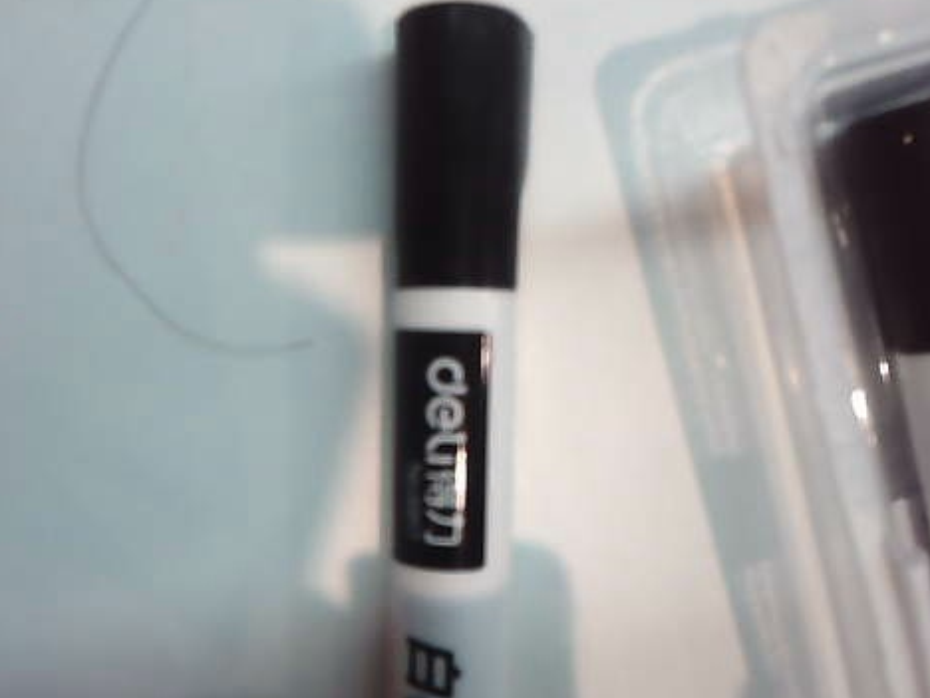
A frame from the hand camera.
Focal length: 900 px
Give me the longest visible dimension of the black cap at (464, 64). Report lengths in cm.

It's about 3.0 centimetres long.

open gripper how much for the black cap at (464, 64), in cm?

Around 1.5 centimetres across.

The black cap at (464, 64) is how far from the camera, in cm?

The camera is 9.8 centimetres from the black cap at (464, 64).

